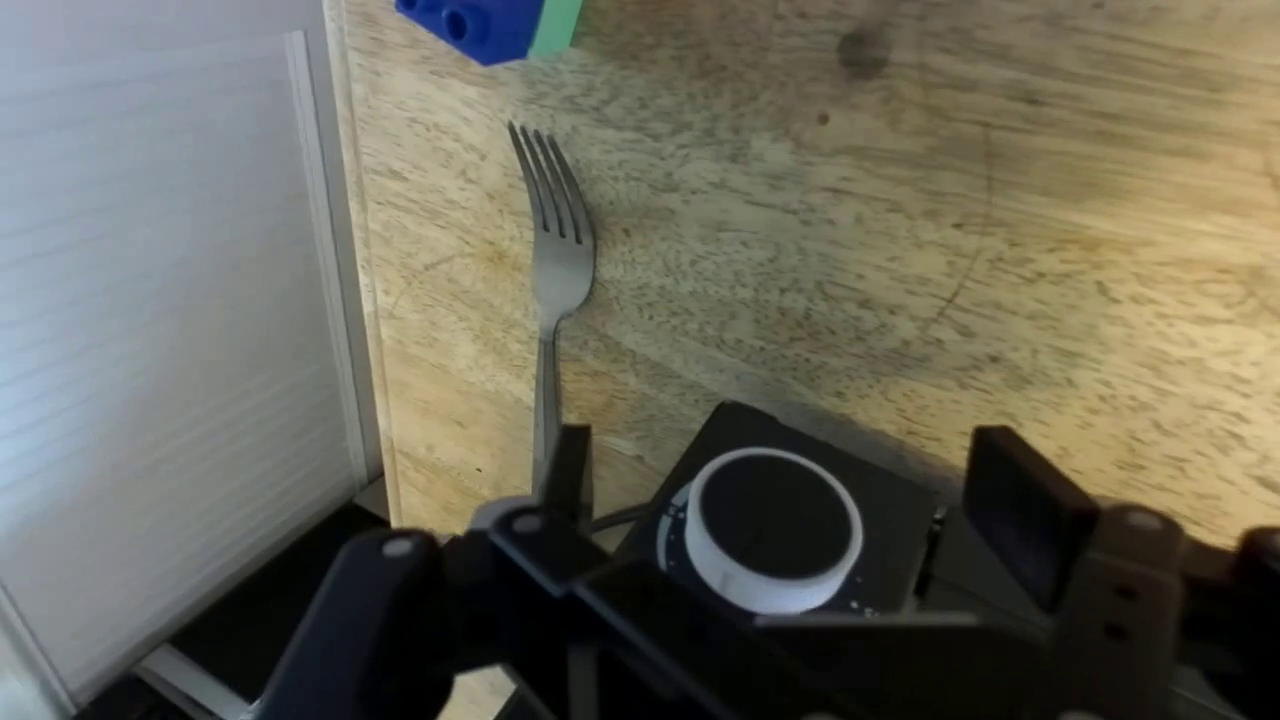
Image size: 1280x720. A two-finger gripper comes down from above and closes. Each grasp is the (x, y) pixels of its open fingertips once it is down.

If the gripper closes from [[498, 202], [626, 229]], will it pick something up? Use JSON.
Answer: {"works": false, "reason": "slips"}

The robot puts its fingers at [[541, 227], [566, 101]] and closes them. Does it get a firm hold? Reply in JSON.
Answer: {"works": false, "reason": "slips"}

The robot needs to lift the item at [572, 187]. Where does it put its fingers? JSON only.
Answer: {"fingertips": [[497, 151], [612, 186]]}

